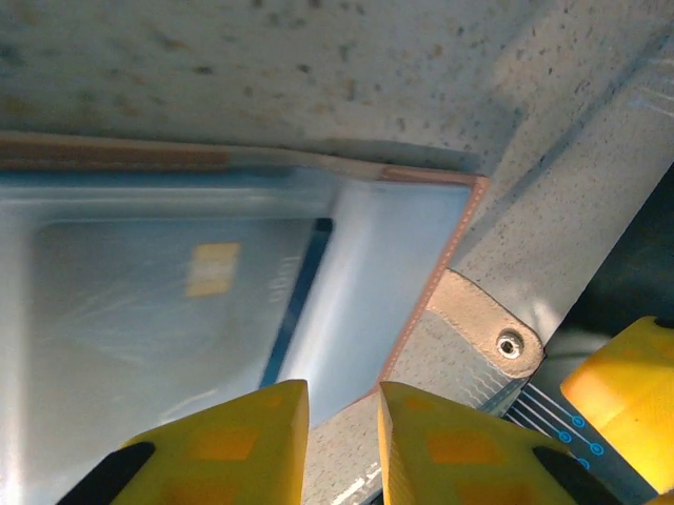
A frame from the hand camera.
farther item, the card holder at (x=421, y=242) vs point (x=595, y=159) = Point (x=595, y=159).
point (x=248, y=407) distance from viewpoint = 7.6 cm.
nearest to cam (point (x=543, y=391)|point (x=252, y=399)) = Point (x=252, y=399).
foreground pick, point (x=605, y=334) vs point (x=593, y=69) = Point (x=593, y=69).
